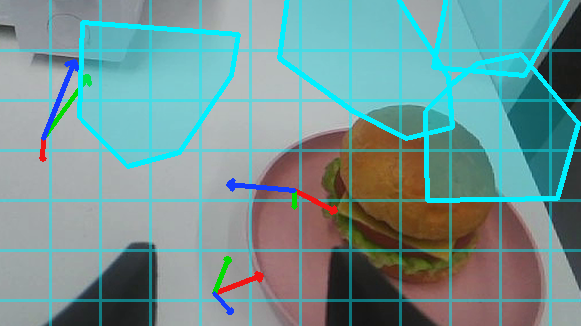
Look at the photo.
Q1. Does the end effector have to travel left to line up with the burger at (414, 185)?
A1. No.

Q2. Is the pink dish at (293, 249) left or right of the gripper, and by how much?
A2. 0.036 metres right.

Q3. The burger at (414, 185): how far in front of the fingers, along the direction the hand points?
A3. 0.210 metres.

